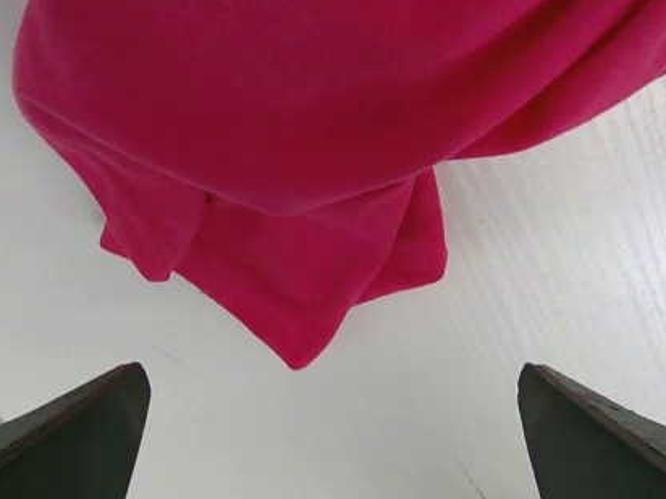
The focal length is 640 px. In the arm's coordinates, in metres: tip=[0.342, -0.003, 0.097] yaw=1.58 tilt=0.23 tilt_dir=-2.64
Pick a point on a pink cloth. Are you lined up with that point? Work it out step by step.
Pink cloth: at (256, 76)
Where the gripper would land: (355, 224)
Gap right in the picture ≈ -0.021 m
Gap up in the picture ≈ 0.055 m
Picture right, in the arm's axes = (cos(yaw), sin(yaw)) = (cos(1.58), sin(1.58)) = (-0.009, 1.000)
Picture up, in the arm's axes = (-sin(yaw), cos(yaw)) = (-1.000, -0.009)
Move = gap right · picture right + gap up · picture up = -0.021 · (-0.009, 1.000) + 0.055 · (-1.000, -0.009) = (-0.055, -0.021) m
Target = tip + move = (0.342, -0.003) + (-0.055, -0.021) = (0.287, -0.024) m
Length of the move = √((-0.055)² + (-0.021)²) = 0.059 m
Lined up (within 0.02 m)? 0.059 ≥ 0.02, so no
